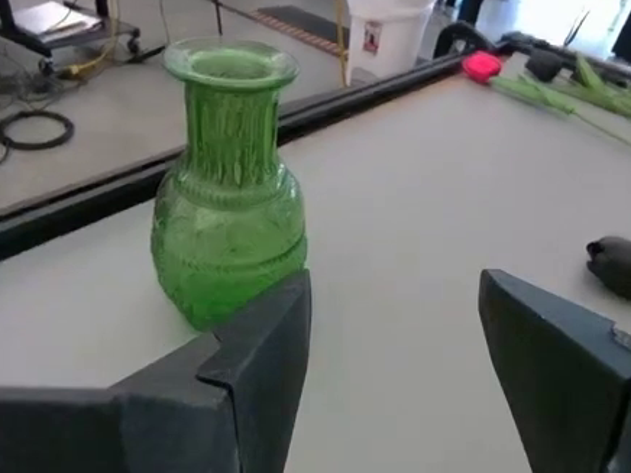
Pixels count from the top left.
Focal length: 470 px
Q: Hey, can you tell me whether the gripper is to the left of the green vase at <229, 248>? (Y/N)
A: N
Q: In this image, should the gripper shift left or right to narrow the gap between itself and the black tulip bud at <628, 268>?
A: right
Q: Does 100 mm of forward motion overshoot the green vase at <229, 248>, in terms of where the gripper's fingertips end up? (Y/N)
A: Y
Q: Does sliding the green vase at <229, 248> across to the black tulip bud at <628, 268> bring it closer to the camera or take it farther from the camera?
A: farther
